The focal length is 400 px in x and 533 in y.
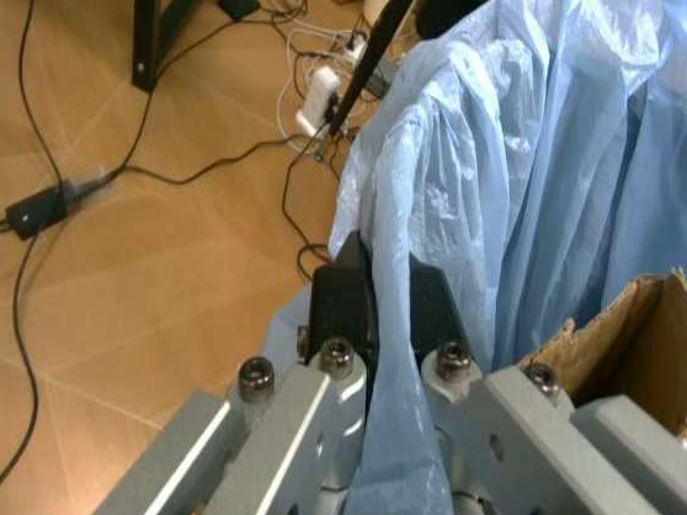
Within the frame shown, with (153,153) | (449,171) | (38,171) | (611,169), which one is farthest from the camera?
(153,153)

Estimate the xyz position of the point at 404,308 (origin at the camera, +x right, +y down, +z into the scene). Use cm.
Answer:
(1.5, 0.9, 9.8)

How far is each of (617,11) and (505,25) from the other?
0.041 meters

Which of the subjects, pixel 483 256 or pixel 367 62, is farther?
pixel 367 62

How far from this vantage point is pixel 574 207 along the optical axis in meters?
0.156

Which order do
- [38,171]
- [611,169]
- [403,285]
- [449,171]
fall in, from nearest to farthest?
[403,285], [449,171], [611,169], [38,171]

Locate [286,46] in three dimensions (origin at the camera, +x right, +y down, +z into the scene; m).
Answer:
(-0.215, -0.603, 1.509)

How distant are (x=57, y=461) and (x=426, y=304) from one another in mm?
805

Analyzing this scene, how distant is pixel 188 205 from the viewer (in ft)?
3.314

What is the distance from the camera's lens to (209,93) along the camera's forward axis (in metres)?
1.225

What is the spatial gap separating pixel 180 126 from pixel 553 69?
113.0cm

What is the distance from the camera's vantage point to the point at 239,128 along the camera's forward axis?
47.51 inches

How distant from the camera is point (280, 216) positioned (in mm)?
1118

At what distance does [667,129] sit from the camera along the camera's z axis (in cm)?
14.8

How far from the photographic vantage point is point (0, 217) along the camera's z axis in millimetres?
809

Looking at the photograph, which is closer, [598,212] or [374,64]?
[598,212]

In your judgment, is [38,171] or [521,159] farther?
[38,171]

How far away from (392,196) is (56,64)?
1263 millimetres

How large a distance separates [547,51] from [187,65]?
1.293 m

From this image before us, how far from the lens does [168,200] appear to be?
3.254 feet

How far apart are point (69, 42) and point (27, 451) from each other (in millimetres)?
844

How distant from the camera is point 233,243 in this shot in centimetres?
101.3

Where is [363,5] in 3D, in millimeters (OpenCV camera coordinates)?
(102, -912, 1914)
